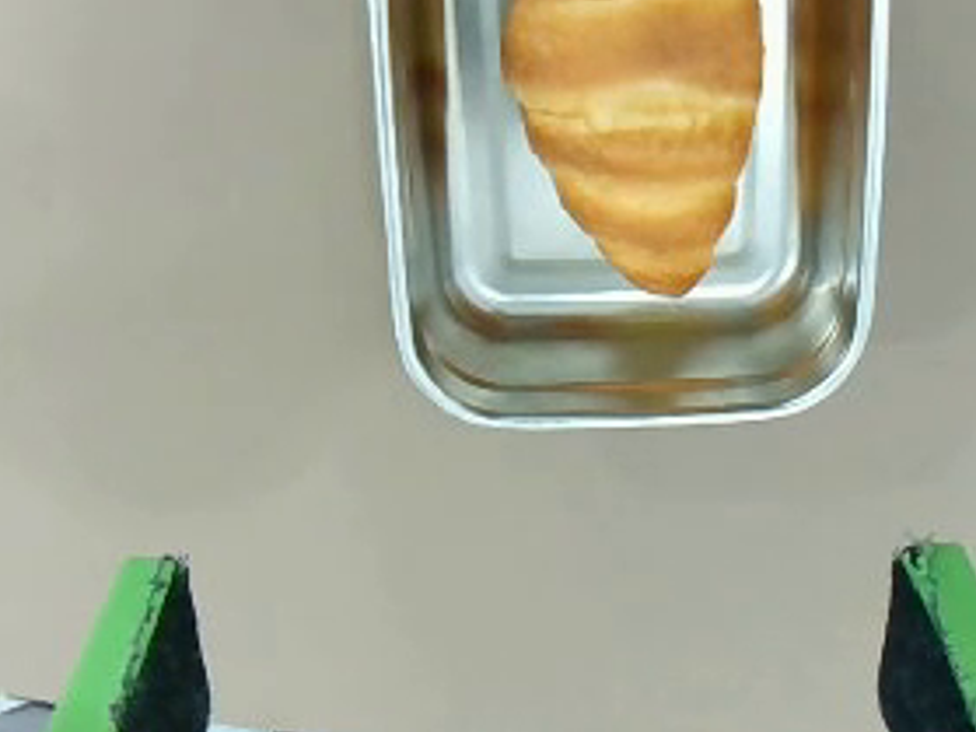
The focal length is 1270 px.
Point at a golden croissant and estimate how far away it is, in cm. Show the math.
Position in the image: (634, 43)
Edges: (510, 0), (761, 47)
Size in the image = sqrt((761 - 510)**2 + (47 - 0)**2) = 255 px
Actual size ~ 6.6 cm
Depth = focal length * actual size / size in the image = 1270 * 6.6 / 255 = 32.9 cm
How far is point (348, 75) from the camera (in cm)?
36.7
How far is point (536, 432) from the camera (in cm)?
40.5
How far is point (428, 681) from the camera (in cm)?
44.4
